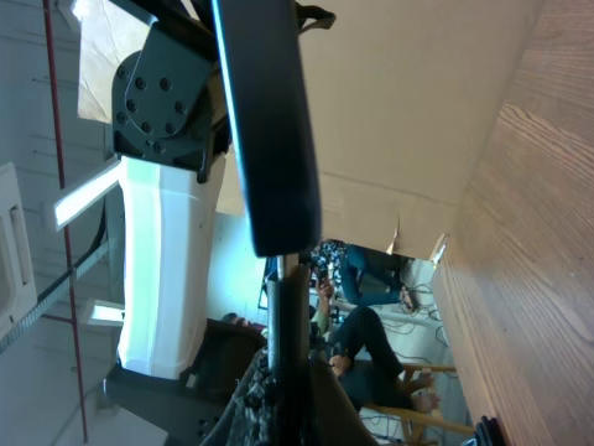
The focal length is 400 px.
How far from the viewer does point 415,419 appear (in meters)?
2.180

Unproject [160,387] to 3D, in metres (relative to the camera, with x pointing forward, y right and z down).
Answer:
(0.313, -0.107, 0.128)

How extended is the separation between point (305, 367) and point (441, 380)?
277.2 cm

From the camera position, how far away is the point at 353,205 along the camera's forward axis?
0.872 m

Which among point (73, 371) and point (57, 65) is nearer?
point (57, 65)

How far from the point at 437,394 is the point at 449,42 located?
2.184 m

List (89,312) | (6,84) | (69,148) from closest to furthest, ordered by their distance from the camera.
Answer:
(6,84) → (69,148) → (89,312)

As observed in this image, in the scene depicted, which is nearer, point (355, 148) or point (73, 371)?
point (355, 148)

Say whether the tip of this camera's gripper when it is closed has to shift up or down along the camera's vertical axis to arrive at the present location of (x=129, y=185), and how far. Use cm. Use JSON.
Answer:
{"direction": "up", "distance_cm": 5.8}

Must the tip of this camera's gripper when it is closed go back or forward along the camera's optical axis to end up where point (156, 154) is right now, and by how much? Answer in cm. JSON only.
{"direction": "forward", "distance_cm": 14.2}

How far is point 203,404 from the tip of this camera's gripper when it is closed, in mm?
253

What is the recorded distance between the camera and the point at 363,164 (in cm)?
82.6

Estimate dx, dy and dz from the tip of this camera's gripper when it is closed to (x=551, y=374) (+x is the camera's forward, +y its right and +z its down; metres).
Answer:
(0.355, 0.288, 0.138)

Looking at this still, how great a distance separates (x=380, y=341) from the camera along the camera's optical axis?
241.7 cm

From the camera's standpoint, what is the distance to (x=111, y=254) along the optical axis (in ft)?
13.151

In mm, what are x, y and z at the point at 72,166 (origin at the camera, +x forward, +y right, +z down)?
(3629, -2032, -510)

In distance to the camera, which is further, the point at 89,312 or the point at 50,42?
the point at 89,312

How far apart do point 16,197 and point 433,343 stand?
3.024 metres

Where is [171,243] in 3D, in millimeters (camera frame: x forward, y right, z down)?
(265, -83, 13)

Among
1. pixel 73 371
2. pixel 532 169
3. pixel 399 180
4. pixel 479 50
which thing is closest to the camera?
pixel 532 169

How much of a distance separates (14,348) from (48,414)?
40.79 inches

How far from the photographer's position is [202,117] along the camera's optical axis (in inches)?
8.97

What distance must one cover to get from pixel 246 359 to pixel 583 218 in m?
0.407

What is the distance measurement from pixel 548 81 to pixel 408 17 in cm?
25.9

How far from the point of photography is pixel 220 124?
0.259 meters

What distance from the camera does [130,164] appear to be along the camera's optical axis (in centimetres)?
24.2

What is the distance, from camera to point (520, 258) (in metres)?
0.564
